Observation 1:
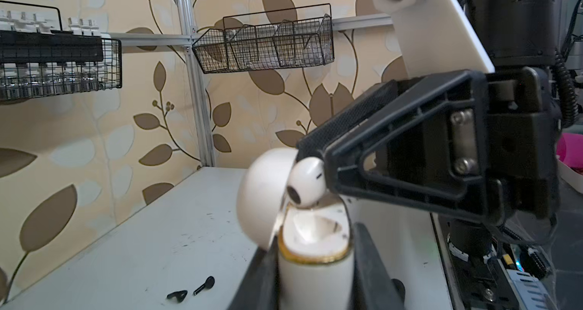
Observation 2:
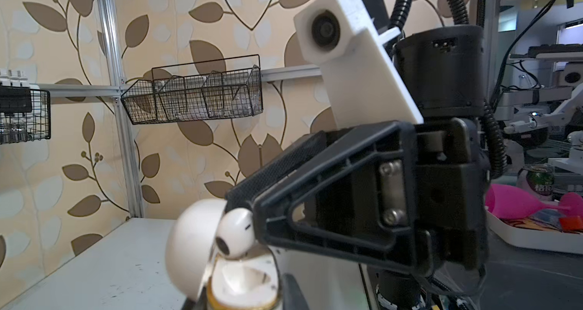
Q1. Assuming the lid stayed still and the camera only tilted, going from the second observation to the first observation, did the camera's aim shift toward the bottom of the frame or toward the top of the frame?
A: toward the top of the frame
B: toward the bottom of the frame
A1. B

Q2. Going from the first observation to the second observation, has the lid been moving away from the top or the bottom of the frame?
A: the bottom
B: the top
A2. B

